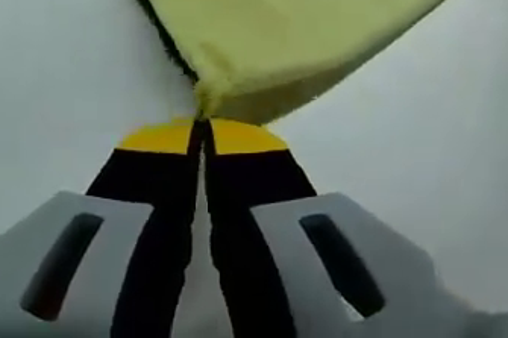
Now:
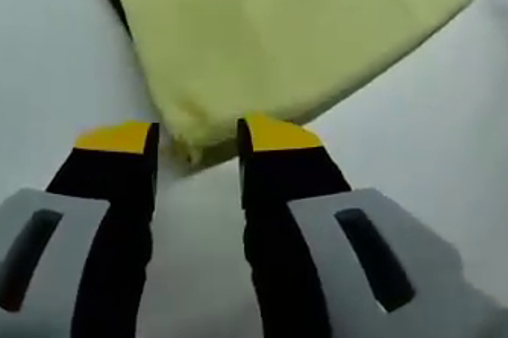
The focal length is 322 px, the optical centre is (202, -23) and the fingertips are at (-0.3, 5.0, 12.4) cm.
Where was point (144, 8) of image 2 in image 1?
out of view
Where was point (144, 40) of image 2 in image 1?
[165, 8]
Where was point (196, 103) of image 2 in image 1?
[223, 58]
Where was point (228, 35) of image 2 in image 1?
[244, 5]
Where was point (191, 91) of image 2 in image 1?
[216, 46]
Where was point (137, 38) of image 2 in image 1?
[157, 8]
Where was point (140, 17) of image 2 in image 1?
out of view
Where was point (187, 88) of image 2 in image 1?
[212, 43]
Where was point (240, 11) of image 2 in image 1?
out of view
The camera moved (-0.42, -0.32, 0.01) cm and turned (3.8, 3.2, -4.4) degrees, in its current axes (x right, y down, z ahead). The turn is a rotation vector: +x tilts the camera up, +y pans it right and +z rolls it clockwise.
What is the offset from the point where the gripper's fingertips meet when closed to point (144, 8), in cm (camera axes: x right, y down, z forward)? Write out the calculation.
Match in image 1: out of view, so can't triangulate
Depth by eye: about 18.7 cm
Right of the camera = (x - centre x) * depth / focal length = (144 - 202) * 18.7 / 322 = -3.4 cm
Down from the camera = (y - centre y) * depth / focal length = (8 - (-23)) * 18.7 / 322 = 1.8 cm
Offset = (right, down, depth) - fingertips = (-3.4, 1.8, 18.7) - (-0.3, 5.0, 12.4) = (-3.1, -3.2, 6.3) cm
Between the fingers? no
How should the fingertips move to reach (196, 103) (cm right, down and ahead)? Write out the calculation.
Match in image 1: (223, 58)
Lens distortion: too large to triangulate
Depth by eye: about 14.3 cm
Right of the camera: about -0.3 cm
Down from the camera: about 6.0 cm
Offset = (right, down, depth) - fingertips = (-0.3, 6.0, 14.3) - (-0.3, 5.0, 12.4) = (0.0, 1.0, 1.9) cm
Between the fingers? no
